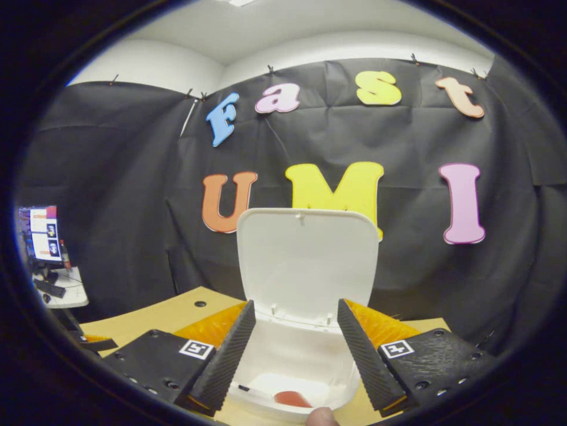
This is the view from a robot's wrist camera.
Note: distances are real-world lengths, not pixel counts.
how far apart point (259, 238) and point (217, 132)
Approximately 878 millimeters.
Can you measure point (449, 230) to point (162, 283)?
Approximately 1399 millimeters.
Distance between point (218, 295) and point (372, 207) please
I get 795 millimeters.
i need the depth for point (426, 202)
It's roughly 464 millimeters from the lens.
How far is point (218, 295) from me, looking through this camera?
Maybe 783 millimeters.
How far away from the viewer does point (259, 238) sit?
Looks like 256 millimeters.
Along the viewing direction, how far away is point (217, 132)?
878 millimeters.
